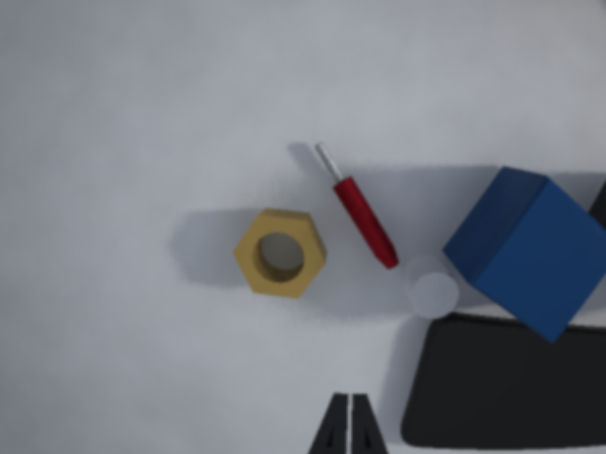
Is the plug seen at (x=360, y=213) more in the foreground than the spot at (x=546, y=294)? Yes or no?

no

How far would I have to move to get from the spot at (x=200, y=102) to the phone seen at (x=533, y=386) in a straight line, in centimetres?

20.4

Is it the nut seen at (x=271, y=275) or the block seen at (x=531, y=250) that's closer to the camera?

block

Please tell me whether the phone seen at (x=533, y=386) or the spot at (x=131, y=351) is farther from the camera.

spot at (x=131, y=351)

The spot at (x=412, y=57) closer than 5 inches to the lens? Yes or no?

no

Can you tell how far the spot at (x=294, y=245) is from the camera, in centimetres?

18.0

